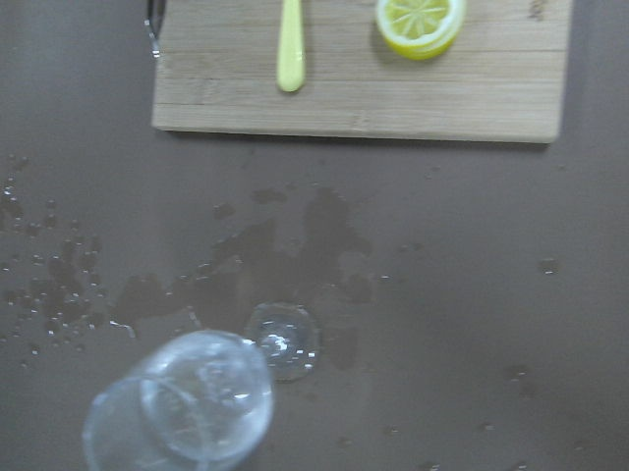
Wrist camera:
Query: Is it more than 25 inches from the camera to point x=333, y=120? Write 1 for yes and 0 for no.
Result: 0
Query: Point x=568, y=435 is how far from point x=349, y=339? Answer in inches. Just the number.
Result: 7.1
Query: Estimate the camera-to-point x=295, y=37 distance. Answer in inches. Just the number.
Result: 14.8
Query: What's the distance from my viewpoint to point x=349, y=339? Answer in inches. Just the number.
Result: 15.0
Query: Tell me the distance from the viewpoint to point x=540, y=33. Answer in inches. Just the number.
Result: 13.5
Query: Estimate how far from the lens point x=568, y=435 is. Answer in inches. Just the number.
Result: 13.5
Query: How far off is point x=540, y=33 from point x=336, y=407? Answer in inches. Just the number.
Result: 13.3
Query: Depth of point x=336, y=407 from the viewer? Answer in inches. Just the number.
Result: 15.1
